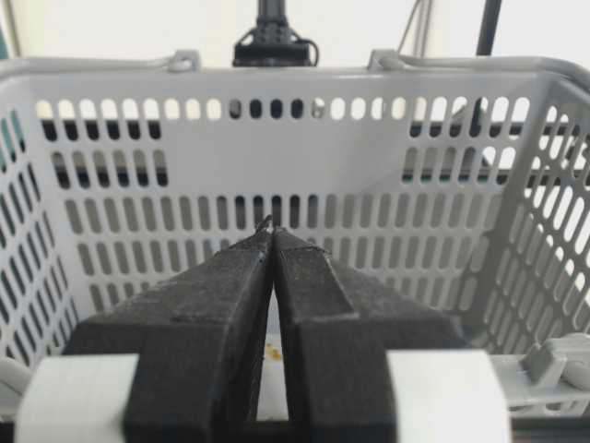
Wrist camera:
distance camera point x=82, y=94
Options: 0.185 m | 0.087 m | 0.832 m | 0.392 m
0.392 m
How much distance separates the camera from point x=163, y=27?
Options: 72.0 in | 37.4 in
37.4 in
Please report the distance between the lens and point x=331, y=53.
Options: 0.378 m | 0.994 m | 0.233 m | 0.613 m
0.994 m
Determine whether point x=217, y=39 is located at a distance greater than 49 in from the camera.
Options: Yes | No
No
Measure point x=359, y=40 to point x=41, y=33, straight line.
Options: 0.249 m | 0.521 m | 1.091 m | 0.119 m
0.521 m
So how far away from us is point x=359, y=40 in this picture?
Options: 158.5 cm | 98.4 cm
98.4 cm
